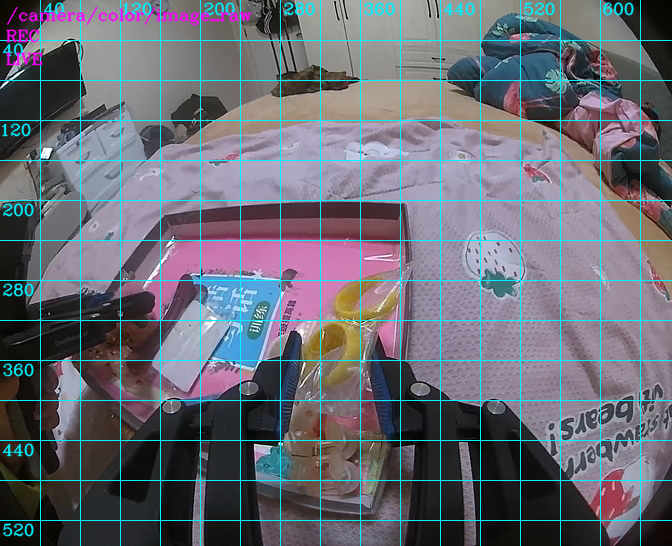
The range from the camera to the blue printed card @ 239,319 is 20.2 cm.
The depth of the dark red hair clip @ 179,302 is 20.6 cm.
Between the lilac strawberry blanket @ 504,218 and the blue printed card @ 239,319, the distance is 27.0 cm.
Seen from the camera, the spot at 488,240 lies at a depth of 20.1 cm.
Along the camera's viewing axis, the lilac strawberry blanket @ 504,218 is 21.7 cm out.
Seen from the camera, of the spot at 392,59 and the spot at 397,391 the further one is the spot at 392,59.
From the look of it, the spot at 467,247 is 20.2 cm from the camera.
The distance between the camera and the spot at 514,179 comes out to 25.3 cm.
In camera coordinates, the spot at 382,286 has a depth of 14.3 cm.
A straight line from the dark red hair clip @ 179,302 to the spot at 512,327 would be 27.6 cm long.
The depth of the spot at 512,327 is 14.9 cm.
